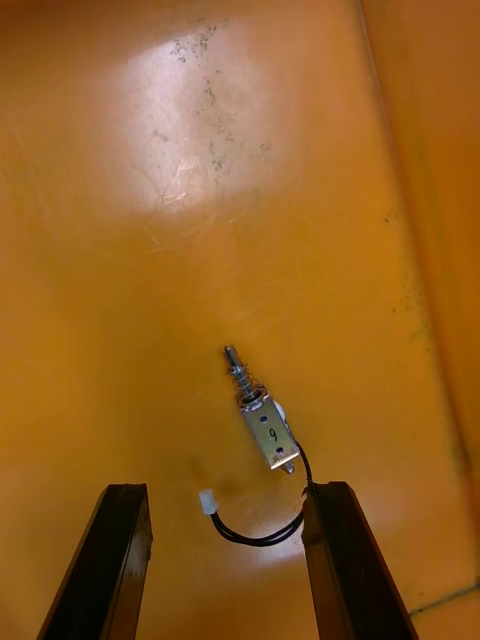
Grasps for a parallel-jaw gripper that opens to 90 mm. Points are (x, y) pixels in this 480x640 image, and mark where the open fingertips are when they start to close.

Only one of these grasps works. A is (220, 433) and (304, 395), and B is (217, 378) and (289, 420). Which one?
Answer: A

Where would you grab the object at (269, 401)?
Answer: [[214, 420], [292, 379]]

